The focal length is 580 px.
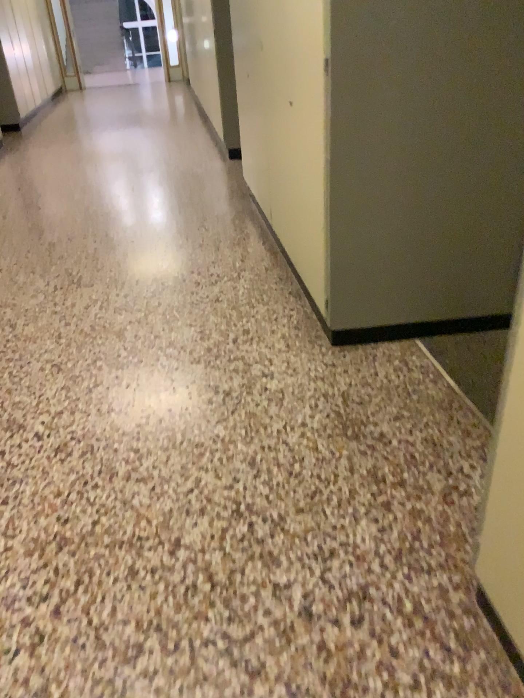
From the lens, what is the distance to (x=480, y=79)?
2078 mm

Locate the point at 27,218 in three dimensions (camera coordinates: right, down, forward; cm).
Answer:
(-188, -100, 464)

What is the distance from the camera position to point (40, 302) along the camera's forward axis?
3.22 metres

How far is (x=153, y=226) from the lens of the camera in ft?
13.8

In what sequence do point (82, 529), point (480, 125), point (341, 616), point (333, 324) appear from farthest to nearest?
point (333, 324), point (480, 125), point (82, 529), point (341, 616)

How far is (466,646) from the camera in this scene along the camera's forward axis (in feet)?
4.48

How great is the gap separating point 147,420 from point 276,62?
180 cm

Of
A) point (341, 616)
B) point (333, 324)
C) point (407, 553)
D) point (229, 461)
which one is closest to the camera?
point (341, 616)

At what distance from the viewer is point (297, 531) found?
1701 mm

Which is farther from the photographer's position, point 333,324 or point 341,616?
point 333,324

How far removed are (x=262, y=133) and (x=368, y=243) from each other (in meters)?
1.35

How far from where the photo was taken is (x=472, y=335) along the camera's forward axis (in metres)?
2.56

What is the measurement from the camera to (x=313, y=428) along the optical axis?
211 centimetres

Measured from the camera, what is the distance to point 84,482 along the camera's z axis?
195 cm

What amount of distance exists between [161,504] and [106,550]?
8.6 inches

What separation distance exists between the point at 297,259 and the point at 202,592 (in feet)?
5.81

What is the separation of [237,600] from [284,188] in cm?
205

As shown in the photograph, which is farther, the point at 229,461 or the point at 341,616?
the point at 229,461

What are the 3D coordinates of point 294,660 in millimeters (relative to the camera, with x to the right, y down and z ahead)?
(80, 756, 1366)

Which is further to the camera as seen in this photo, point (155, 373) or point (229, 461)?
point (155, 373)

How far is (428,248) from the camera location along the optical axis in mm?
2400

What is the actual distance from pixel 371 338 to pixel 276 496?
3.33 ft

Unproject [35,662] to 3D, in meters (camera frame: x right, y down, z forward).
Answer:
(-0.55, 0.79, 1.42)
